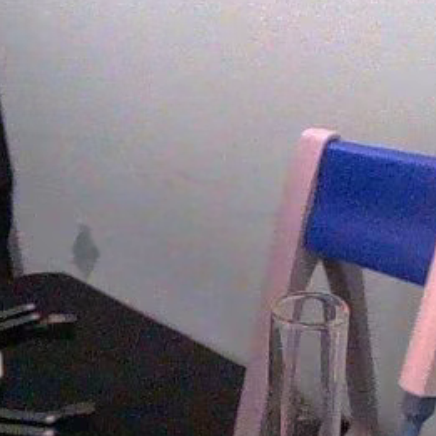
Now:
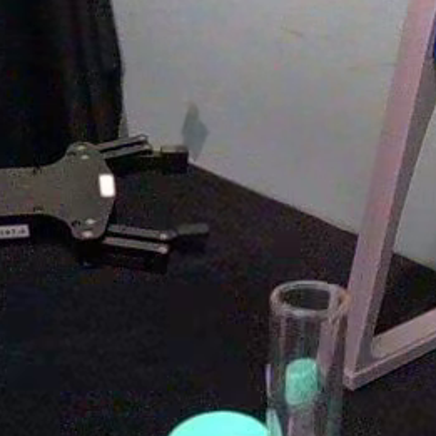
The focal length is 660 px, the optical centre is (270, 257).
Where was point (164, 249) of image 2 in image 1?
[50, 433]
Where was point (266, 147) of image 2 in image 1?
[156, 276]
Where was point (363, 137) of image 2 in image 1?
[248, 277]
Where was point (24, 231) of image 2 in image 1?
out of view
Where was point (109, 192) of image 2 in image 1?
out of view
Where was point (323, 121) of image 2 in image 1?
[210, 258]
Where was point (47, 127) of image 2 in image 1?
out of view
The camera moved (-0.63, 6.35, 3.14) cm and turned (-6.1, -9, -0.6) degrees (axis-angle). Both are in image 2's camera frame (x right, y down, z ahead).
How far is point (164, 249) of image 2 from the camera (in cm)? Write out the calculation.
Same point in image 1: (50, 433)
Lens distortion: small
Without the rotation = (50, 433) rotated by (6.1, 9, 0.6) degrees = (162, 353)
Parallax in y = 353 − 249 = 104 px
Pixels from centre = 353 − 257 = 96 px
Depth = (focal length × move down − pixels from centre × move ahead) ÷ parallax = (660 × 6.35 − 96 × 3.14) ÷ 104 = (4191 − 301.44) ÷ 104 = 3889.56 ÷ 104 = 37.4 cm
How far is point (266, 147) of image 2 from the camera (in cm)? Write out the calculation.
Same point in image 1: (156, 276)
Lens distortion: small
Without the rotation = (156, 276) rotated by (6.1, 9, 0.6) degrees = (261, 205)
Parallax in y = 205 − 147 = 58 px
Pixels from centre = 205 − 257 = -52 px
Depth = (focal length × move down − pixels from centre × move ahead) ÷ parallax = (660 × 6.35 − (-52) × 3.14) ÷ 58 = (4191 − (-163.28)) ÷ 58 = 4354.28 ÷ 58 = 75.1 cm
